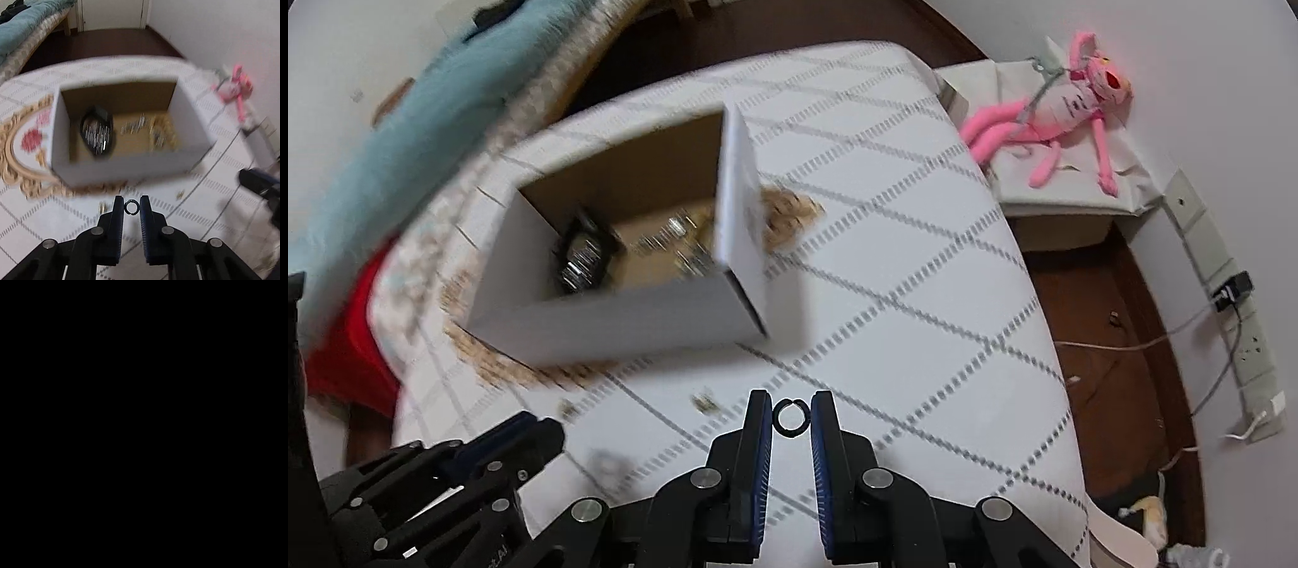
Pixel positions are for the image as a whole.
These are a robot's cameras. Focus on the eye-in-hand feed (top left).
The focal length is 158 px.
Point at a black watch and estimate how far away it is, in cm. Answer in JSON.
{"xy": [96, 133], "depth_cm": 21.8}
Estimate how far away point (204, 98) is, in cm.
30.0
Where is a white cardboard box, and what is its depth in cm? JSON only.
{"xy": [121, 170], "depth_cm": 16.8}
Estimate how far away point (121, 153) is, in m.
0.22
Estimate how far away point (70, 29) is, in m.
1.42
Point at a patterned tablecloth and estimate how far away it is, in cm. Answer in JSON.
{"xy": [0, 215], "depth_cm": 16.1}
